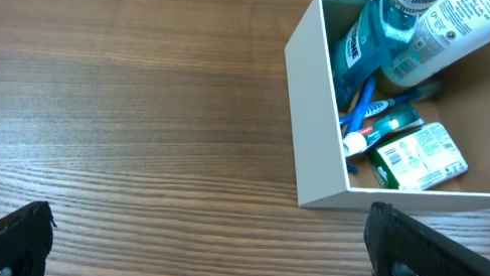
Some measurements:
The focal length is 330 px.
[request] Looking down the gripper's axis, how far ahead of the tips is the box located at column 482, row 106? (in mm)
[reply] 222 millimetres.
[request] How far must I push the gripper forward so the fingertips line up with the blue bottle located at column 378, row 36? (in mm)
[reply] 190 millimetres.
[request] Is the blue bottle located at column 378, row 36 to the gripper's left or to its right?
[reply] Right.
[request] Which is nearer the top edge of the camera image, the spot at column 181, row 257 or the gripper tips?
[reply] The gripper tips.
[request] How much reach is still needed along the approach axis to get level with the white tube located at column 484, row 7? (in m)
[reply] 0.198 metres.
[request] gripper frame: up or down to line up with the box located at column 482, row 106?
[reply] Down.
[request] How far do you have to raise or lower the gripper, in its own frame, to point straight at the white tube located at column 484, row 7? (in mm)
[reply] 26 millimetres up.
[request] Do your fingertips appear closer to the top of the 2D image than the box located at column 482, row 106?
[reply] No.
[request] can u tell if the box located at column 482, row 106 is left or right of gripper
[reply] Right.
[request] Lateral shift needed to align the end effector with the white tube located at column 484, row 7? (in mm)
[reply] 221 millimetres to the right.
